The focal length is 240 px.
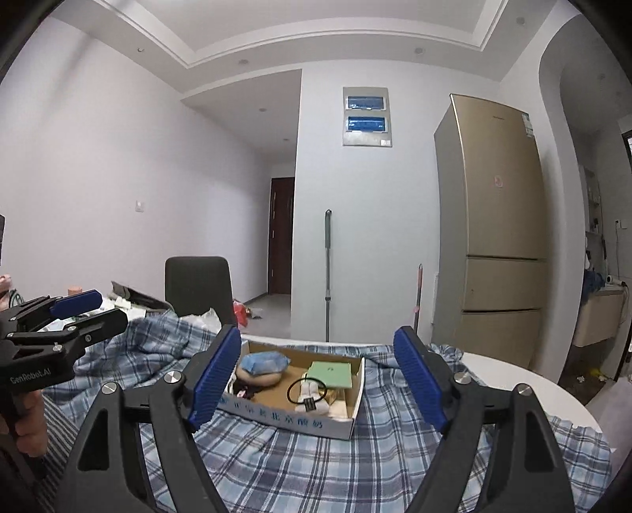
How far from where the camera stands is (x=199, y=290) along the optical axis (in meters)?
1.117

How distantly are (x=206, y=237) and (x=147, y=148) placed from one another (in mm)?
1268

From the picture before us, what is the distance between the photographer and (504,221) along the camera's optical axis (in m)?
0.851

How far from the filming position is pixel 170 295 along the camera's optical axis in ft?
3.474

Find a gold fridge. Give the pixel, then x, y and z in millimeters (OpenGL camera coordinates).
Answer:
(493, 232), at (803, 140, -871)

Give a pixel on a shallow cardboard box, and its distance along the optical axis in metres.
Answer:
(292, 418), 0.260 metres

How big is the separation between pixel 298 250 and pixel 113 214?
1.430 metres

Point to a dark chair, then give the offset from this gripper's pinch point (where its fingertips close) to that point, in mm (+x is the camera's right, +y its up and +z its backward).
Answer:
(197, 286), offset (-589, -77, -985)

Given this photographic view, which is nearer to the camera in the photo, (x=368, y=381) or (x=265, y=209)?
(x=368, y=381)

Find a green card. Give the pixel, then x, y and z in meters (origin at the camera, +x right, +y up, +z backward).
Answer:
[331, 373], at (0.027, -0.177, -0.365)

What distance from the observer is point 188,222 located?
2.234 m

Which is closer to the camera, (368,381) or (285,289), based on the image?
(368,381)

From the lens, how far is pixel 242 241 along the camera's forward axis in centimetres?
344.9

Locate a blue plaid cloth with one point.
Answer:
(316, 462)

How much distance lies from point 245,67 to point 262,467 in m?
2.353

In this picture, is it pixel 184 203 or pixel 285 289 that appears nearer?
pixel 184 203

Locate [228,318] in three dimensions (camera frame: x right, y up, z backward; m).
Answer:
(-0.473, -0.297, -1.241)

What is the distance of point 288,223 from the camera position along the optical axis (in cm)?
428.4

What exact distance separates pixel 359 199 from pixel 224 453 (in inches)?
57.86

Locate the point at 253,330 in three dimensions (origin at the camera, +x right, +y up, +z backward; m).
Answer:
(-0.700, -0.754, -2.628)

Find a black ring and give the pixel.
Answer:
(307, 390)

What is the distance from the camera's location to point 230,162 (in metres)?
2.931

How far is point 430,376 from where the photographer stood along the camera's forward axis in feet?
0.271
